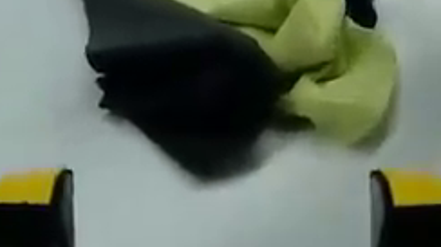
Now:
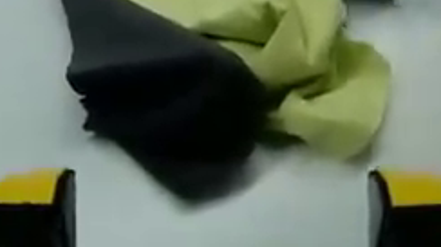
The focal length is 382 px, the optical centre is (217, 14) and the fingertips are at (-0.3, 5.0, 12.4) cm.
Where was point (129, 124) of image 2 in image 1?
[144, 103]
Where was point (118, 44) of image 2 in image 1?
[135, 26]
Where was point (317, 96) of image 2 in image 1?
[327, 81]
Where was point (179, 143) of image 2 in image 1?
[194, 121]
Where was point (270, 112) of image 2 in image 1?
[282, 95]
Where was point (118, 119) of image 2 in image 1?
[134, 98]
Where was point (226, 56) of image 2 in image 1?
[242, 40]
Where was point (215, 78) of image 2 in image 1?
[231, 60]
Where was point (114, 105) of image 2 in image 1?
[130, 85]
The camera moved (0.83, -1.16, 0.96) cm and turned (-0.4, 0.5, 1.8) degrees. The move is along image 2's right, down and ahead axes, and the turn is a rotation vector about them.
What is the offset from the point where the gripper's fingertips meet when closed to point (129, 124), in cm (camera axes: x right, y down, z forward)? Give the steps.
Same point in image 1: (144, 103)
Lens distortion: too large to triangulate
Estimated depth ≈ 22.0 cm
Right of the camera ≈ -5.4 cm
Down from the camera ≈ 6.7 cm
Offset = (right, down, depth) − fingertips = (-5.4, 6.7, 22.0) − (-0.3, 5.0, 12.4) = (-5.1, 1.7, 9.6) cm
If I closed now, would that point be between the fingertips? no
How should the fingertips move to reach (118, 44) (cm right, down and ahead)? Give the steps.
Same point in image 1: (135, 26)
Lens distortion: small
With the camera's turn undone = (135, 26) rotated by (0.4, -0.5, -1.8) degrees = (132, 26)
Shift in y = 26 − 44 = -18 px
Pixels from centre = 26 − 14 = 12 px
Depth = (focal length × move down − pixels from centre × move ahead) / shift = (382 × (-1.16) − 12 × 0.96) / (-18) = (-443.12 − 11.52) / (-18) = -454.64 / (-18) = 25.3 cm
Right of the camera ≈ -6.7 cm
Down from the camera ≈ 2.0 cm
Offset = (right, down, depth) − fingertips = (-6.7, 2.0, 25.3) − (-0.3, 5.0, 12.4) = (-6.4, -3.0, 12.9) cm
If I closed now, would that point be between the fingertips? no
